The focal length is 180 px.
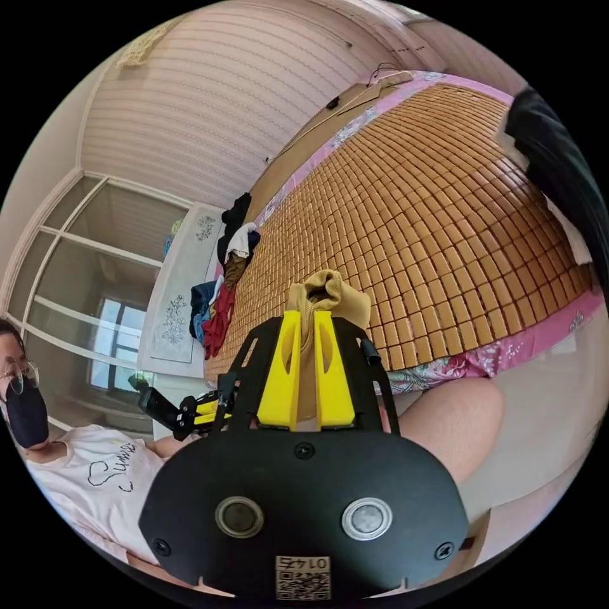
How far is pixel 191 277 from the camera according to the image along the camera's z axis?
125.7 centimetres

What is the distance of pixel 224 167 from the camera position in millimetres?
1210

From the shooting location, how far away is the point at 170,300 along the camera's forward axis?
3.635 ft

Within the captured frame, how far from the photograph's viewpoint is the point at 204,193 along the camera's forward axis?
1389 millimetres

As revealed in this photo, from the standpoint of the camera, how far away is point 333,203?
43.7cm

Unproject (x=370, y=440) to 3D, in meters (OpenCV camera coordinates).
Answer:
(0.020, 0.041, 0.045)

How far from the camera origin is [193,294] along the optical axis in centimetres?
93.3

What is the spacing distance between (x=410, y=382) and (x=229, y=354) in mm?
718

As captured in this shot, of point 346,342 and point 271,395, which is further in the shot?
point 346,342

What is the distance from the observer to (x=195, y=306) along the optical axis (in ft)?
3.22

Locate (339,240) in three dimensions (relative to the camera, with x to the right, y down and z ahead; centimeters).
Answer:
(7.8, -15.9, 38.1)

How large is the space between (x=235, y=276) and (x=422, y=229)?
83.5cm

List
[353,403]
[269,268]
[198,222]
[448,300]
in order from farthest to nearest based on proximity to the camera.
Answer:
[198,222]
[269,268]
[448,300]
[353,403]

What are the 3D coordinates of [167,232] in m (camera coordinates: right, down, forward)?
(-1.400, -0.785, 1.380)

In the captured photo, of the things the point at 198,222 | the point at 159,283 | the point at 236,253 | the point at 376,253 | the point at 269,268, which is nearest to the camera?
the point at 376,253

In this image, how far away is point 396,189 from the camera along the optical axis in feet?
0.94

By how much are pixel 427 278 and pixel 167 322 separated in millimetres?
1438

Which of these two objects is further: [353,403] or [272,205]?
[272,205]

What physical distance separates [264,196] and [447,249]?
1140mm

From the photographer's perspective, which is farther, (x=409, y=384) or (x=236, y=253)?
(x=236, y=253)

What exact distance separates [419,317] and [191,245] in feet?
5.66

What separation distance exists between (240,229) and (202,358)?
35.58 inches

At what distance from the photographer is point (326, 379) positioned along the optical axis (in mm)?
71
